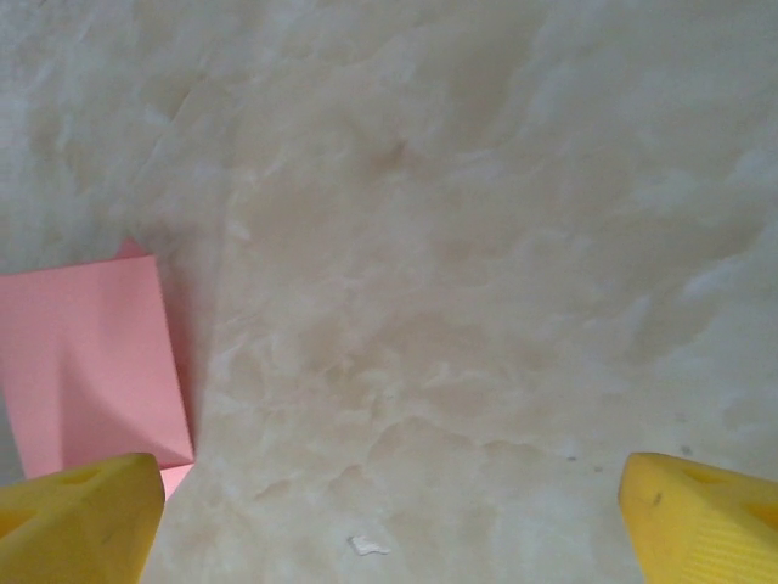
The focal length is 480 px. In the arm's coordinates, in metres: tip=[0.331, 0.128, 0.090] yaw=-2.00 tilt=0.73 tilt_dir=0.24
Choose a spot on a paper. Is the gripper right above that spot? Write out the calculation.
Paper: pixel (88, 368)
Where the gripper would land: (505, 421)
Offset right in the image ≈ -0.191 m
Offset up in the image ≈ 0.015 m
Image right, in the arm's axes = (cos(yaw), sin(yaw)) = (cos(-2.00), sin(-2.00)) = (-0.416, -0.909)
Image up, in the arm's axes = (-sin(yaw), cos(yaw)) = (0.909, -0.416)
Move = offset right × image right + offset up × image up = -0.191 × (-0.416, -0.909) + 0.015 × (0.909, -0.416) = (0.093, 0.167) m
Target = tip + move = (0.331, 0.128) + (0.093, 0.167) = (0.424, 0.295) m
Length of the move = √(0.093² + 0.167²) = 0.191 m
Lined up (within 0.02 m)? 0.191 ≥ 0.02, so no
